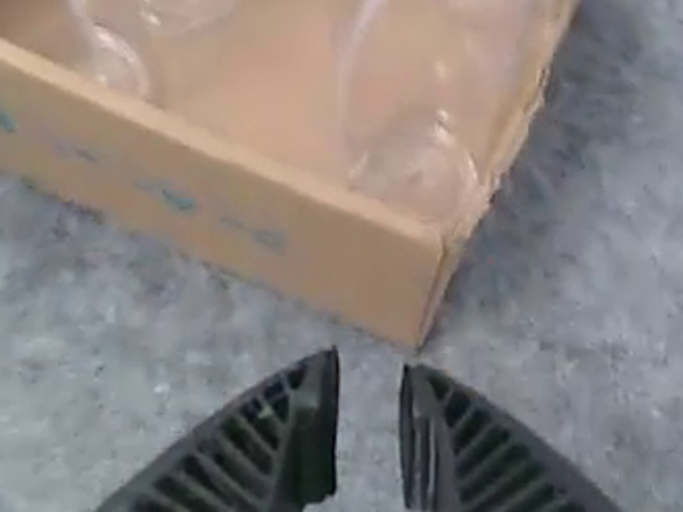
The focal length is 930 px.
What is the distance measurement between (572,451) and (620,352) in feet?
0.10

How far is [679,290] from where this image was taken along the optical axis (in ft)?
0.83

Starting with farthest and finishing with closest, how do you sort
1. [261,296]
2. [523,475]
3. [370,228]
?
[261,296] > [370,228] > [523,475]

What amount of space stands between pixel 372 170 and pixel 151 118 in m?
0.08

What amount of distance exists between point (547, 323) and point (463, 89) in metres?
0.09

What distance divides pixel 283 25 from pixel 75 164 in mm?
92

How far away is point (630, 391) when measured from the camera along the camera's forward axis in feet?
0.78

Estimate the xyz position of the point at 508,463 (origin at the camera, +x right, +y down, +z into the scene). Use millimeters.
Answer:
(20, 24, 108)

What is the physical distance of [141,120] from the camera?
21.1 cm

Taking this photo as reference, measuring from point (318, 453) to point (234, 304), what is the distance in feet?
0.44

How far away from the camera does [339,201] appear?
0.660 ft

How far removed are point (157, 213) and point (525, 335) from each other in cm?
10.1

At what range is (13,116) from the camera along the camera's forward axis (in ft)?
0.78

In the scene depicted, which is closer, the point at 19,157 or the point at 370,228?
the point at 370,228

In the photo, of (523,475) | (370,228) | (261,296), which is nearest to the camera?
(523,475)

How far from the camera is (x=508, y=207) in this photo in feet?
0.88

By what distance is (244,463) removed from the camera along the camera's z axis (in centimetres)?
10.9

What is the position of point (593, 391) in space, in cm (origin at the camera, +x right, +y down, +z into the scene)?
(6.5, 3.5, 23.6)

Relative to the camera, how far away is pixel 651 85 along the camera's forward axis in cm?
29.4

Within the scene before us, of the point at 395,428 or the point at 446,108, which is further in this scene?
the point at 446,108

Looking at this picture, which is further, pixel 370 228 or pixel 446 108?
pixel 446 108

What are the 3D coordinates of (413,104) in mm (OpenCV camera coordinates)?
(22, -47, 287)

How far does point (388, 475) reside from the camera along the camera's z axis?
224 mm
